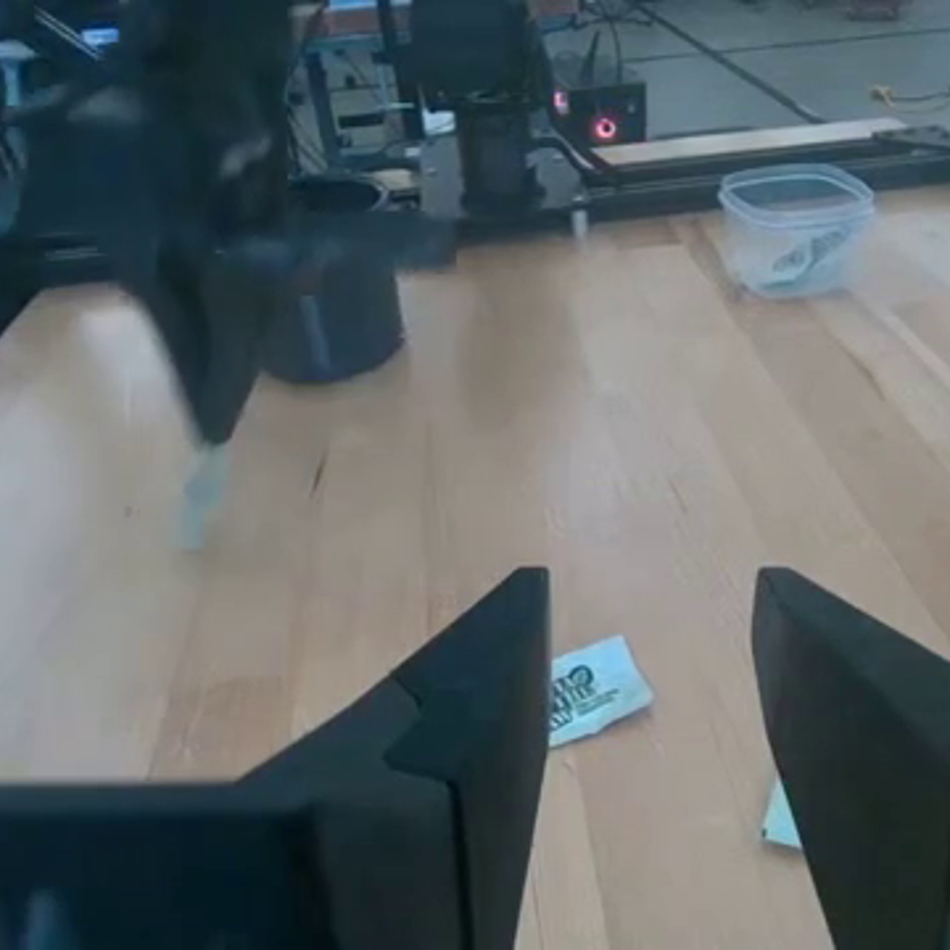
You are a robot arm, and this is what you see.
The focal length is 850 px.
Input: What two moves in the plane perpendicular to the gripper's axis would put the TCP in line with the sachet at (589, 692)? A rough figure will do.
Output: left 0.01 m, then down 0.12 m
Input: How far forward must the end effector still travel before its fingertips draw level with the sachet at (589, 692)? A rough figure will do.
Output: 0.16 m
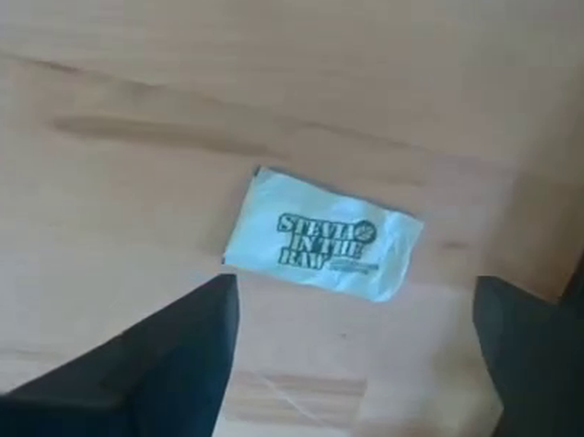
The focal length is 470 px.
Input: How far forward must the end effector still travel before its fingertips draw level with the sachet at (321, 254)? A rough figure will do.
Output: 0.04 m
